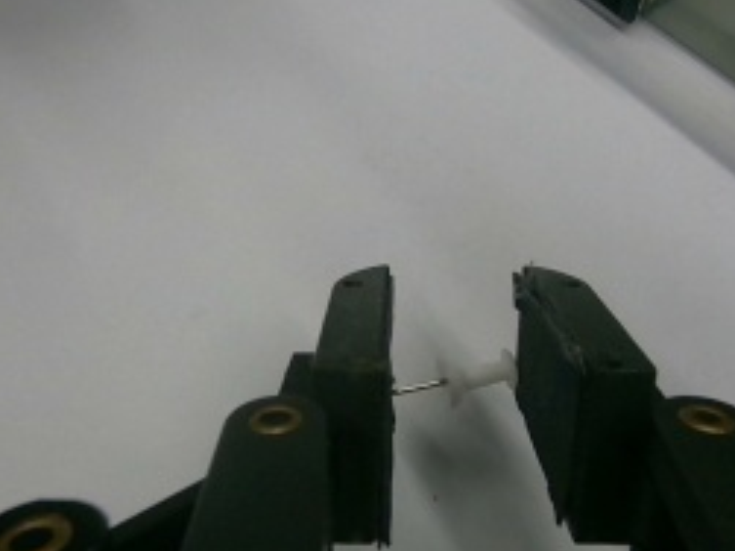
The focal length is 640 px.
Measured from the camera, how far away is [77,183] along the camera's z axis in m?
0.161

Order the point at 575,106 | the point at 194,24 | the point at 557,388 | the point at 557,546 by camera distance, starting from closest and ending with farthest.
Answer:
the point at 557,388
the point at 557,546
the point at 575,106
the point at 194,24

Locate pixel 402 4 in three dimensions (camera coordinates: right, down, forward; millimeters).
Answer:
(10, -76, 179)

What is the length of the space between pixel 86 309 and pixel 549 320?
105 millimetres

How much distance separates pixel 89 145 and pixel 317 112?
59mm

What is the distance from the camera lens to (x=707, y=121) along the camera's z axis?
0.488 ft

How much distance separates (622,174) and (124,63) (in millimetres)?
135

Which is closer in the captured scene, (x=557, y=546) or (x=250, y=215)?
(x=557, y=546)

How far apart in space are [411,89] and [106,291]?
0.290ft

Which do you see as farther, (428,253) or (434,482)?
(428,253)

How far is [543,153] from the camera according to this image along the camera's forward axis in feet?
0.490

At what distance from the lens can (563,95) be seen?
0.157 m

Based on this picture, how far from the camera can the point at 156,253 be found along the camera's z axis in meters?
0.149

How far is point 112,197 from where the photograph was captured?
0.158 m

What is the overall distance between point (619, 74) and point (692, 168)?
32 millimetres

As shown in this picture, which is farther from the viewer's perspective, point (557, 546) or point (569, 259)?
point (569, 259)

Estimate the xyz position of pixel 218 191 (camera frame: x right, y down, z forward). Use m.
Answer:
(-0.035, -0.020, 0.155)

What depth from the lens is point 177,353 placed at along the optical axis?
0.447 ft

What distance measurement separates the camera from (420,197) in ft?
0.483

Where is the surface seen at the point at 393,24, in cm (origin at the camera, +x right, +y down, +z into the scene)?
(0.7, -6.9, 17.5)

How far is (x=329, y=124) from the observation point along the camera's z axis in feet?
0.528

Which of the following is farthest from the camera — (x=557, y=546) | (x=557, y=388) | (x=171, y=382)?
(x=171, y=382)

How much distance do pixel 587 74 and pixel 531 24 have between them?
0.023 meters
